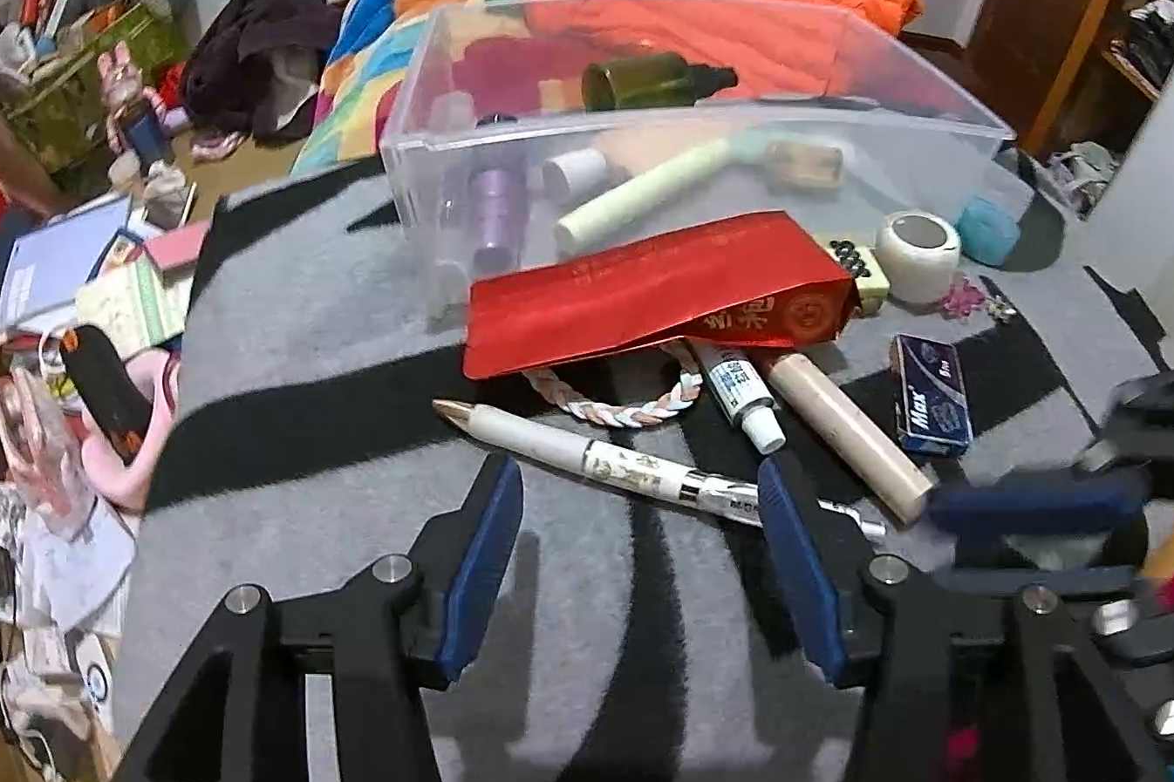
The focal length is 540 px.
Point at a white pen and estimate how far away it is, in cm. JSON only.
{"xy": [642, 464], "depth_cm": 15.0}
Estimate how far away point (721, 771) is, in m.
0.10
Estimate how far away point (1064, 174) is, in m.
1.17
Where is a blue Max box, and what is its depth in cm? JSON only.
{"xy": [935, 396], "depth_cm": 17.2}
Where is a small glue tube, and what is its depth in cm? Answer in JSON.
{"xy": [742, 390], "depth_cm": 16.4}
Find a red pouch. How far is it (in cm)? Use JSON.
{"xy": [642, 298], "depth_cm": 16.4}
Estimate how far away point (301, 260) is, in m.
0.21
